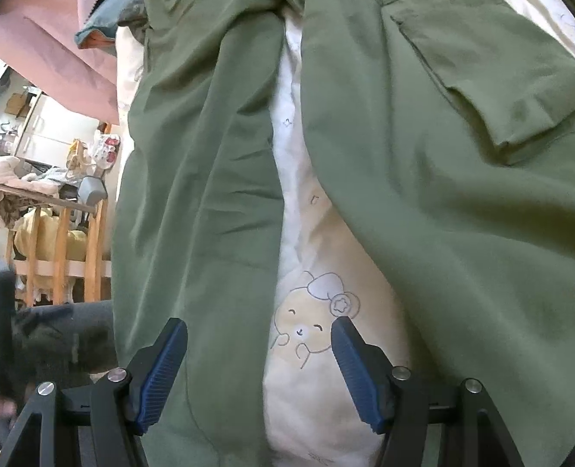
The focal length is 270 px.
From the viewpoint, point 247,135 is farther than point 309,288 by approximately 5 cm.
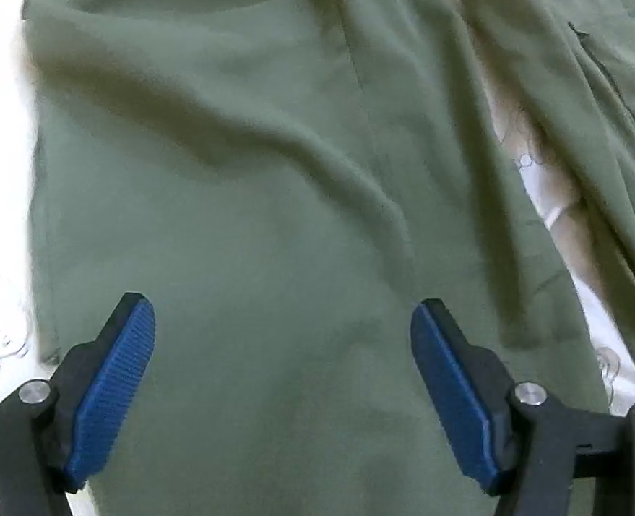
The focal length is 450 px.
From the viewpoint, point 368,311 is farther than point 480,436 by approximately 11 cm.
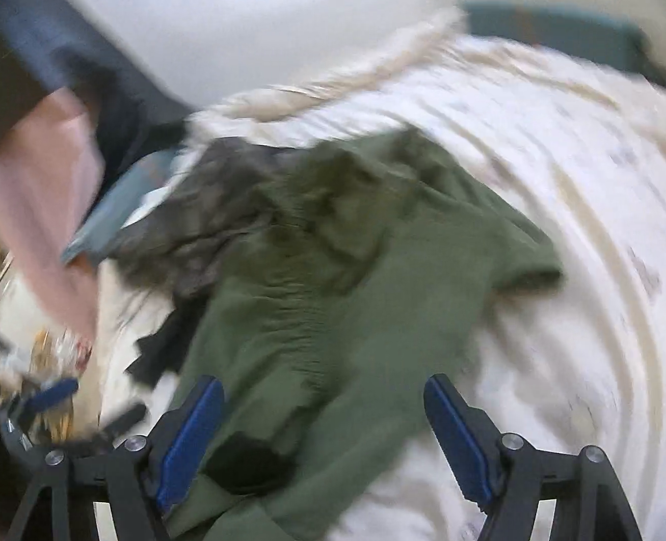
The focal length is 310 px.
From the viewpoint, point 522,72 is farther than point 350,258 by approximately 20 cm.
